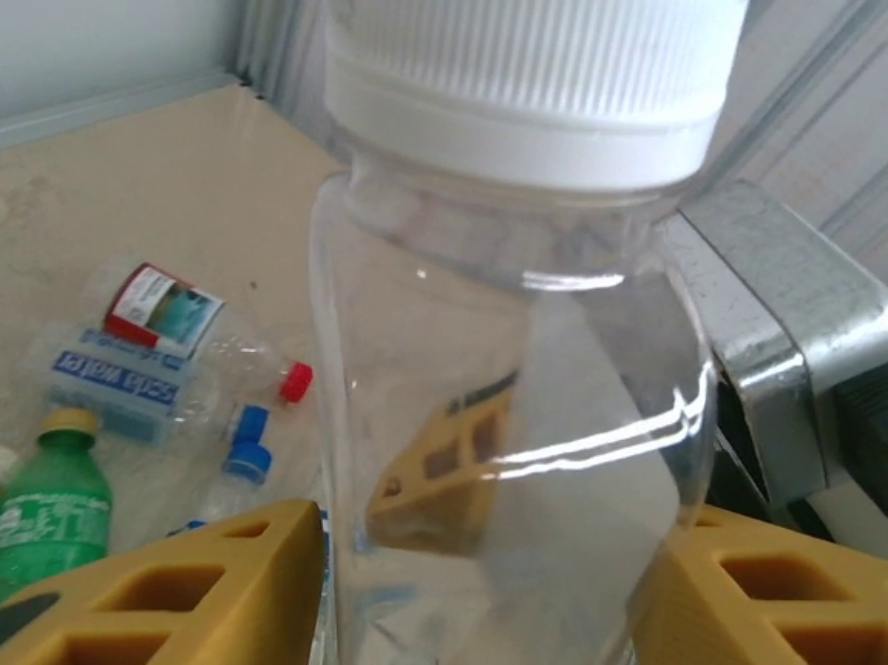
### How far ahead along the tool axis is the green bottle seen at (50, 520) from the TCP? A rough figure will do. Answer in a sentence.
Measured along the approach axis, the fingertips are short of the green bottle seen at (50, 520) by 17 centimeters.

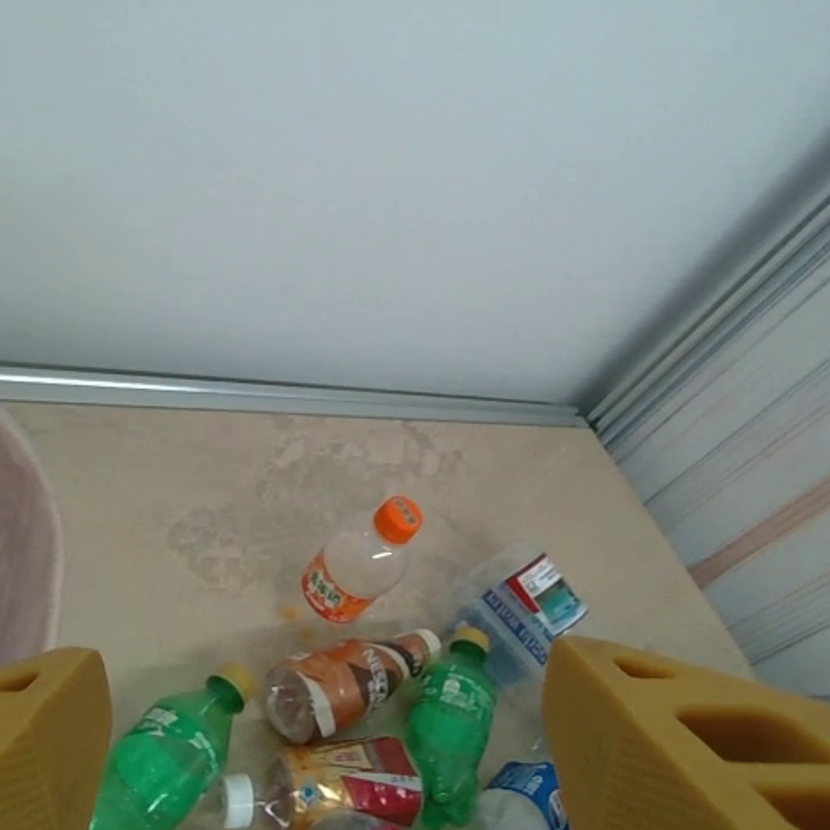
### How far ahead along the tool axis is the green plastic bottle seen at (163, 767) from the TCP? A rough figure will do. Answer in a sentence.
Measured along the approach axis, the fingertips are short of the green plastic bottle seen at (163, 767) by 20 centimeters.

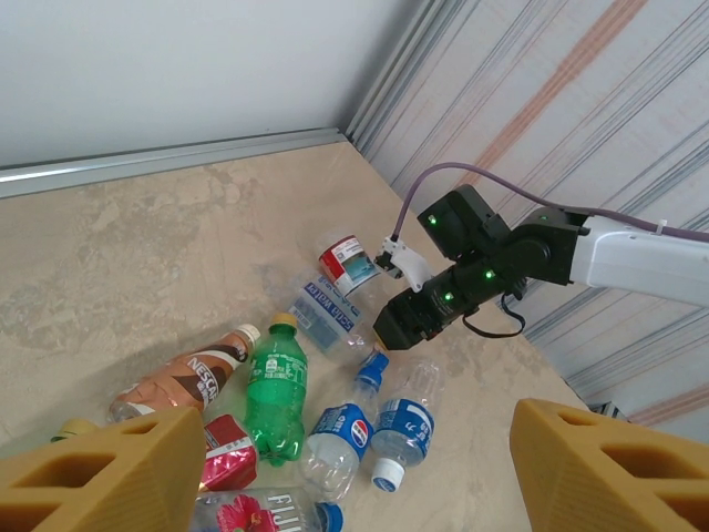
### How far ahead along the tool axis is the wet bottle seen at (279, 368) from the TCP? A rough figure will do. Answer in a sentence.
Measured along the approach axis, the fingertips are short of the wet bottle seen at (279, 368) by 28 centimeters.

